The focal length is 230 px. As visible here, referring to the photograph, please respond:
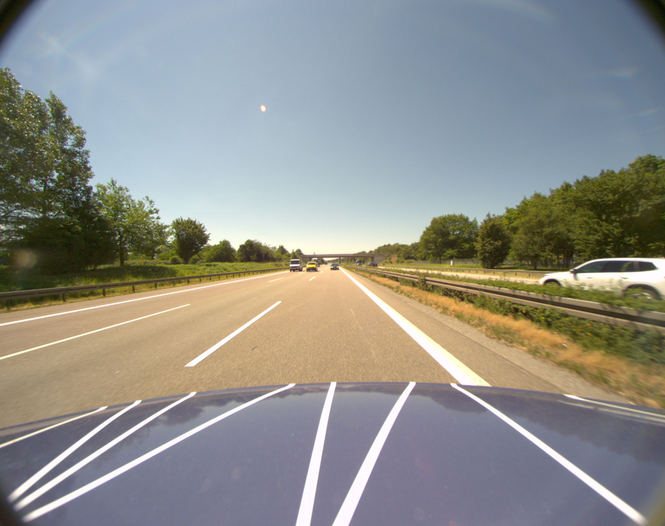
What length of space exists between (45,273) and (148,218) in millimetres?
10641

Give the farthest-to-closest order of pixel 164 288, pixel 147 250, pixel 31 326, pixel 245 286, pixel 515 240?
pixel 515 240 → pixel 147 250 → pixel 164 288 → pixel 245 286 → pixel 31 326

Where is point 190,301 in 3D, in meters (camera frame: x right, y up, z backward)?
(-7.07, -1.74, -11.51)

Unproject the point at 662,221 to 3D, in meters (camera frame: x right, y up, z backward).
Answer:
(28.44, 3.82, -20.21)

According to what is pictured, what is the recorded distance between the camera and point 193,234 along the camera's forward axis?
34.8 meters

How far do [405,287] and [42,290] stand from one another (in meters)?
19.8

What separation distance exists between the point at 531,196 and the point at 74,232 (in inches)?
2533

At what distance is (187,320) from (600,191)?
3500 centimetres

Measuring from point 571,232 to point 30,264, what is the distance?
49.2m

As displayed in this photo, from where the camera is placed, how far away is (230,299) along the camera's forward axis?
11.5m

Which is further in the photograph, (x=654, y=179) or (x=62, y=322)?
(x=654, y=179)

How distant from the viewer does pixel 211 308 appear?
30.9 ft

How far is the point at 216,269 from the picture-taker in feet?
111

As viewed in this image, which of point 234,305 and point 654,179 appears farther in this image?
point 654,179

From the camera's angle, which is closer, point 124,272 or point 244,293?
point 244,293

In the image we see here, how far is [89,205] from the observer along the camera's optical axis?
1958 cm

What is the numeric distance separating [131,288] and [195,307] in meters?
12.4

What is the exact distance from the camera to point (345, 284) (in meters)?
16.9

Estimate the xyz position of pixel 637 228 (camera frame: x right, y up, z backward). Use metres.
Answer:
(27.13, 3.34, -20.82)

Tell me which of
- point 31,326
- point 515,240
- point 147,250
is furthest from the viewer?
point 515,240

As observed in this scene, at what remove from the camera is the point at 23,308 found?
10818 mm

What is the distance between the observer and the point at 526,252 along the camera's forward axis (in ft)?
103

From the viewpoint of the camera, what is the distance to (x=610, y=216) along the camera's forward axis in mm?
23219
